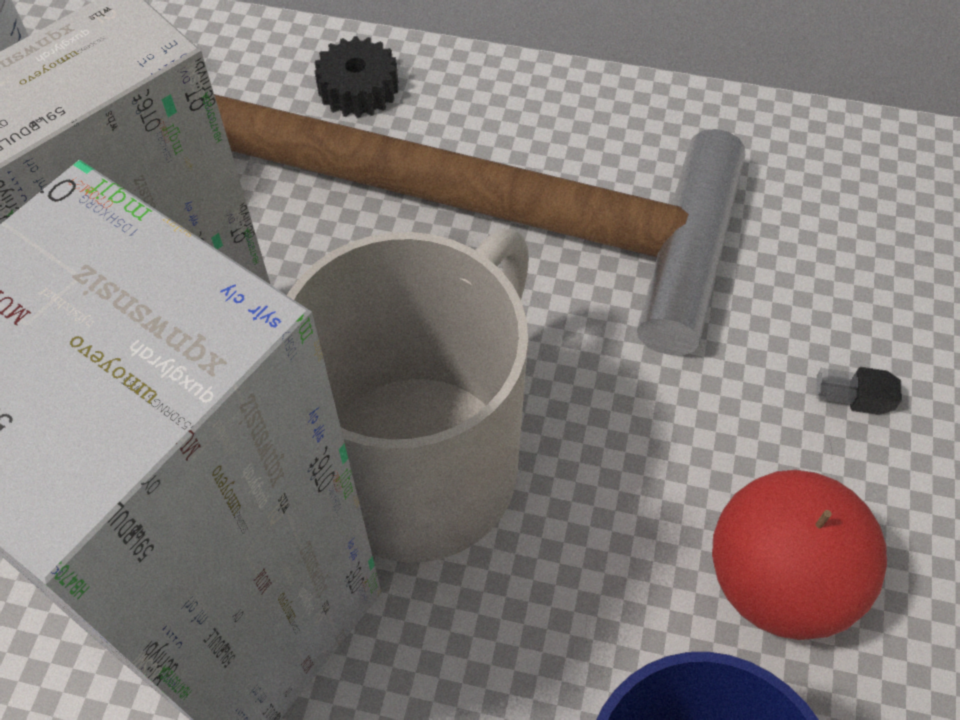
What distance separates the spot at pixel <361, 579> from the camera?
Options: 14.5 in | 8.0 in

14.5 in

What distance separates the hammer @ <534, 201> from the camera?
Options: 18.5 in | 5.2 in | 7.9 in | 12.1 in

18.5 in

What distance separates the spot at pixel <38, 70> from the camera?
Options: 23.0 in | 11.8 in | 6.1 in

11.8 in

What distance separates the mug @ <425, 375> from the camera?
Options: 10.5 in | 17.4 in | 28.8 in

17.4 in

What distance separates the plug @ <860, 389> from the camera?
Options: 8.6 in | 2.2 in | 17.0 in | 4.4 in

17.0 in

